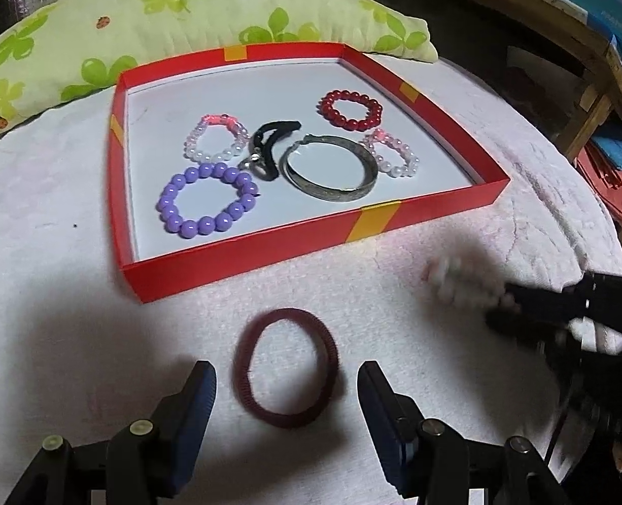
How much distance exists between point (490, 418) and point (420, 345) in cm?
6.0

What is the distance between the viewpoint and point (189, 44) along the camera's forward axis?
0.297 meters

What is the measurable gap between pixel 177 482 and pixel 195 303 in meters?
0.095

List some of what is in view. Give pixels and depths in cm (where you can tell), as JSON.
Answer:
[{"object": "dark red hair tie", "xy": [284, 369]}, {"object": "red box", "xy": [234, 260], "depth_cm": 14.0}, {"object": "beads", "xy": [452, 280], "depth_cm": 17.2}, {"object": "wooden shelf", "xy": [589, 57]}, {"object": "green flowered pillow", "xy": [163, 16]}, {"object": "silver bangle", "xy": [327, 169]}]

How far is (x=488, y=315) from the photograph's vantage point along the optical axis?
0.161 m

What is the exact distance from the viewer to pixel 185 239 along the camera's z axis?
0.156m

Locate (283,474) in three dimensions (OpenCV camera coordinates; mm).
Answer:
(-10, 92, 105)

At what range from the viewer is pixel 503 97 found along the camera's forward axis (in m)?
0.709

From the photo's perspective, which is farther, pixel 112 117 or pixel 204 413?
pixel 112 117

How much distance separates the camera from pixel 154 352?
0.125 m

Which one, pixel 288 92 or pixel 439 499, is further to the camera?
pixel 288 92

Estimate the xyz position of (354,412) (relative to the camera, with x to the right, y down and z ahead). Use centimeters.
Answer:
(2.0, 7.0, 12.4)

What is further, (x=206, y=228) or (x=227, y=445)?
(x=206, y=228)

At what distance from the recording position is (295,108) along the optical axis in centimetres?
24.7

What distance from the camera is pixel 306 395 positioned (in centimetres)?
12.5

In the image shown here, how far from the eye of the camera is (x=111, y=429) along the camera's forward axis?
0.327ft

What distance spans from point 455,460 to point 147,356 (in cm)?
12.9

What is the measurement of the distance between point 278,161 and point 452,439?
7.22 inches
